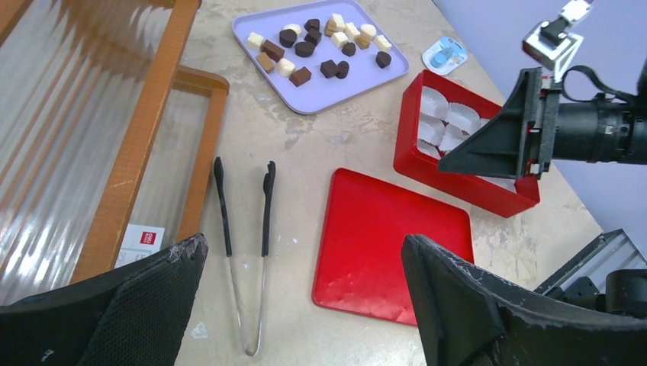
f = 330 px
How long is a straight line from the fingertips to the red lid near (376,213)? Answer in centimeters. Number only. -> 35.1
